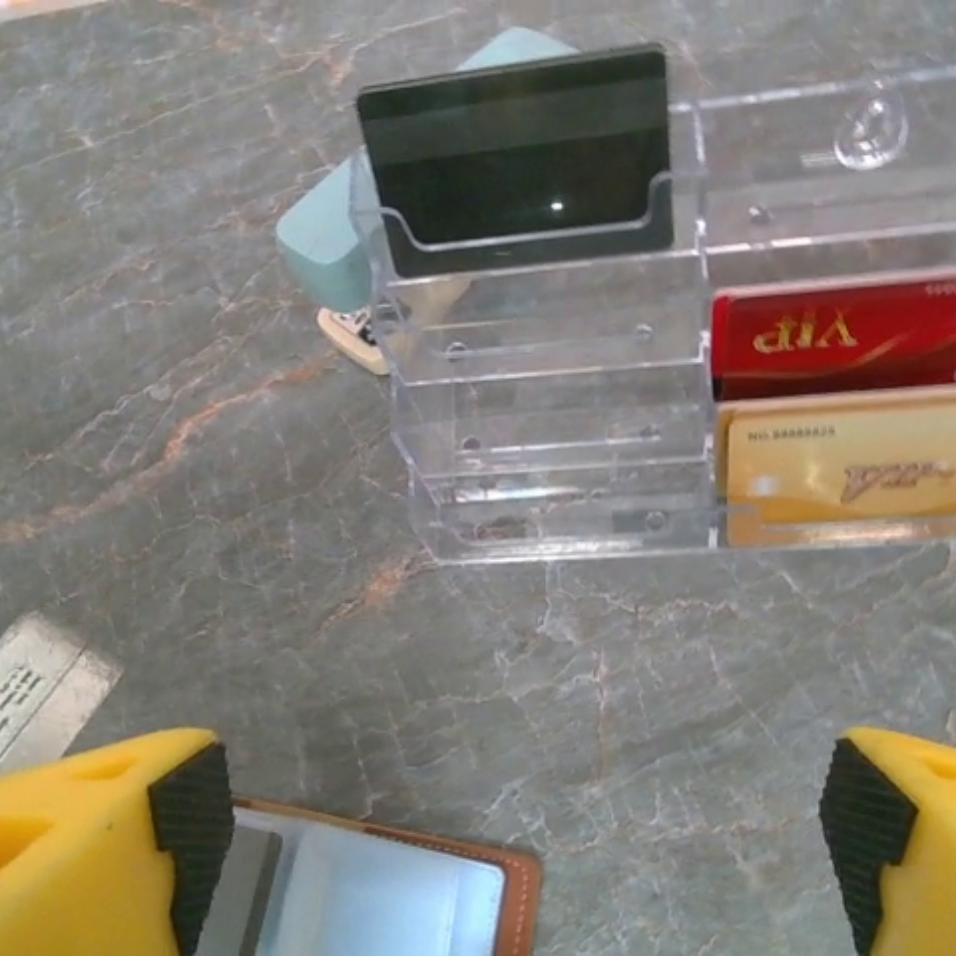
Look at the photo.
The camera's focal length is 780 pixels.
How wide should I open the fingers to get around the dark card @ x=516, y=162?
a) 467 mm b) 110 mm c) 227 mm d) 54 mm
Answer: d
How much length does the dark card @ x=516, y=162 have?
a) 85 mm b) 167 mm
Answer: a
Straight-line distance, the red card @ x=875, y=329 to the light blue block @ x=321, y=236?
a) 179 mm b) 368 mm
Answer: a
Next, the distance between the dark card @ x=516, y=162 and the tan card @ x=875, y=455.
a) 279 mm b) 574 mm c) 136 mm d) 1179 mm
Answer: c
